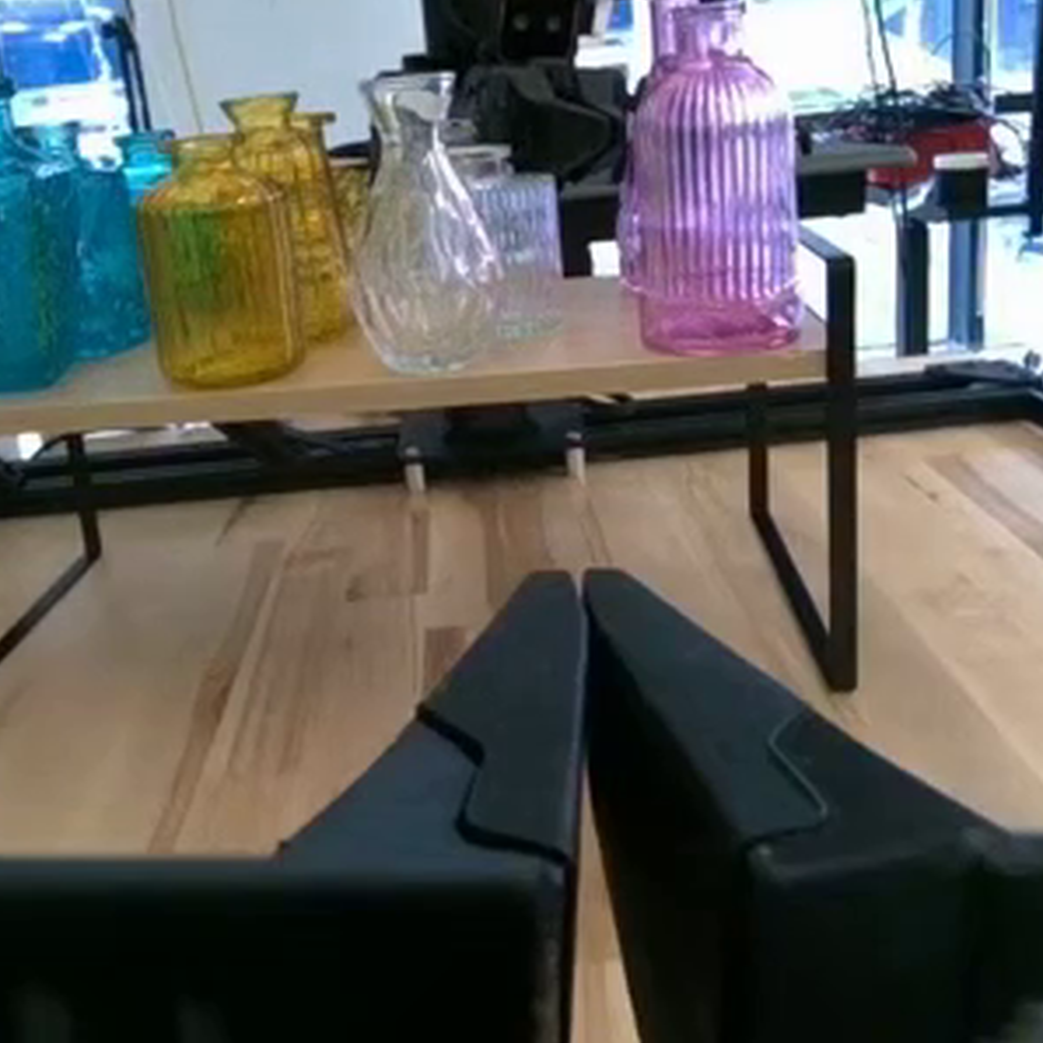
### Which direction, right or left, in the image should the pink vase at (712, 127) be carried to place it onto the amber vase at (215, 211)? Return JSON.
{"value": "left"}

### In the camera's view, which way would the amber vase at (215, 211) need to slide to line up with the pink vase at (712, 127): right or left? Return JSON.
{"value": "right"}

